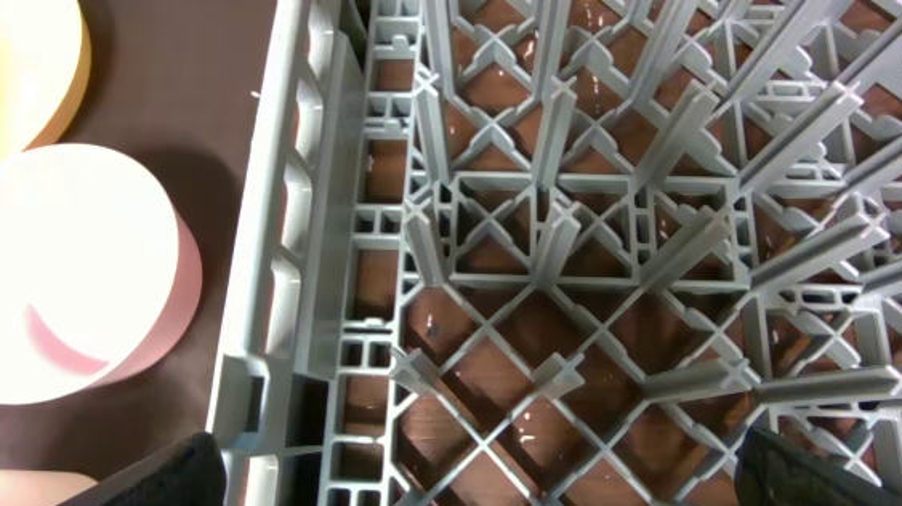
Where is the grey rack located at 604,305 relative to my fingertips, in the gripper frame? Right: 66 mm / down: 44 mm / forward: 159 mm
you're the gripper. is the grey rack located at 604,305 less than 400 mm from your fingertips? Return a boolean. True
